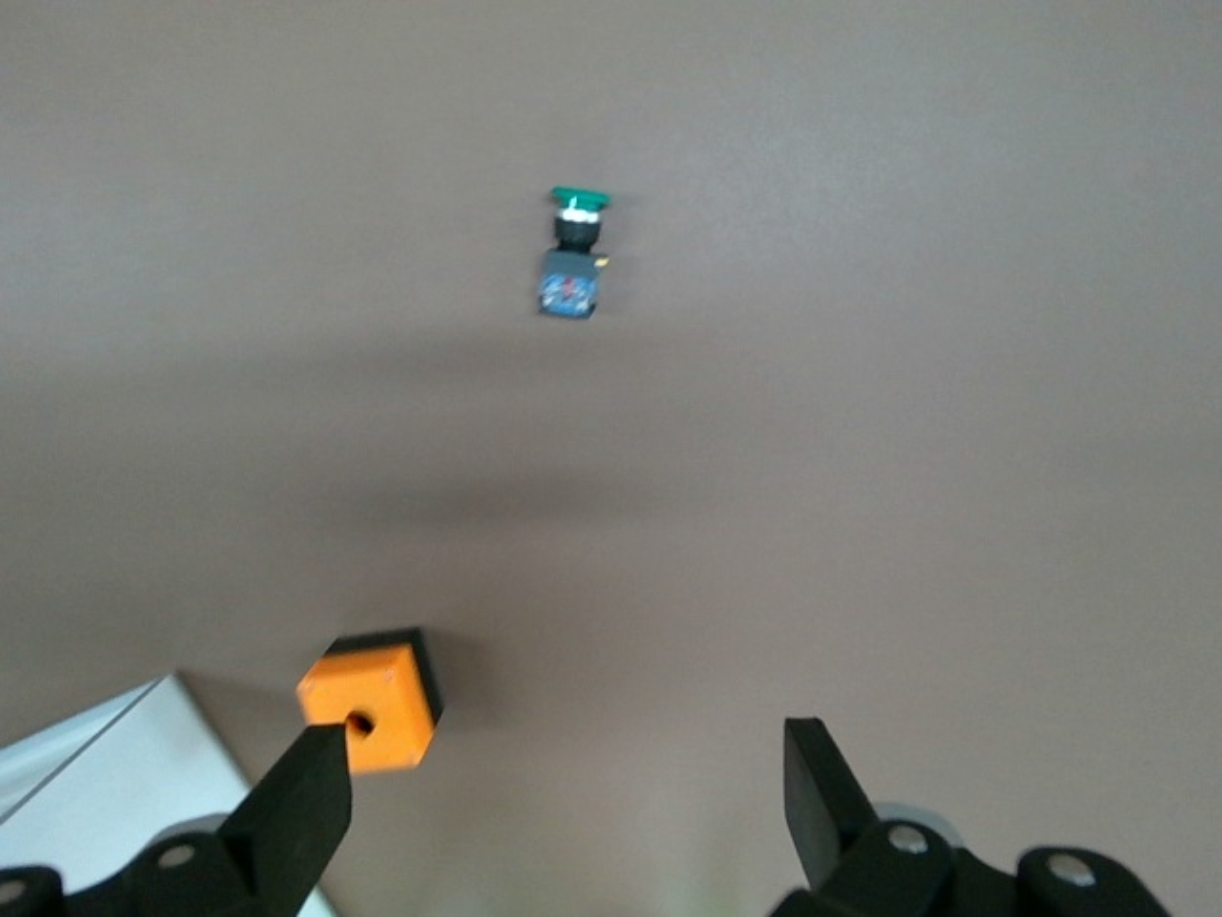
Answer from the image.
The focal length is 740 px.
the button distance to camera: 47.9 cm
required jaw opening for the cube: 9.6 cm
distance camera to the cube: 52.1 cm
